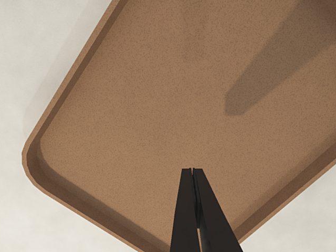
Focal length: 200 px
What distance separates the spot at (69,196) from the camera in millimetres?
210 mm.
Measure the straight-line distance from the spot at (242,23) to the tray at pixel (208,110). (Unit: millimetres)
76 mm.
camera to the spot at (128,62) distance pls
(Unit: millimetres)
172 mm.
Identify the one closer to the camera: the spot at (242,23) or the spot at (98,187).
The spot at (242,23).
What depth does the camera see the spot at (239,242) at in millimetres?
205 mm.
